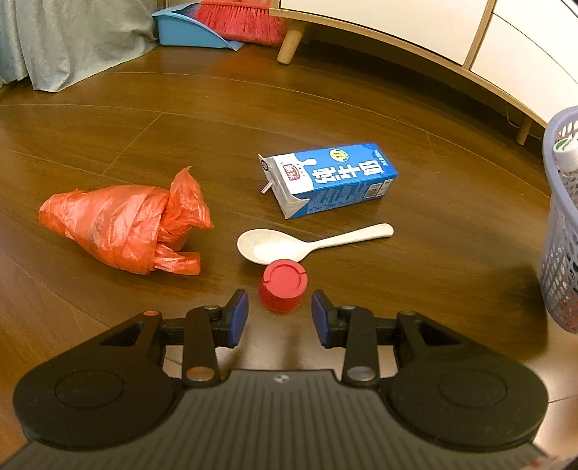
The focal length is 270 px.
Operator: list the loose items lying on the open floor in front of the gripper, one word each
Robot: bag, carton, spoon, cap
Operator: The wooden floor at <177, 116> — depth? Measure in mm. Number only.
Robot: 333
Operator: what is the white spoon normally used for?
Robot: eating or scooping food
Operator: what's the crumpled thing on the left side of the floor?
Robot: an orange plastic bag
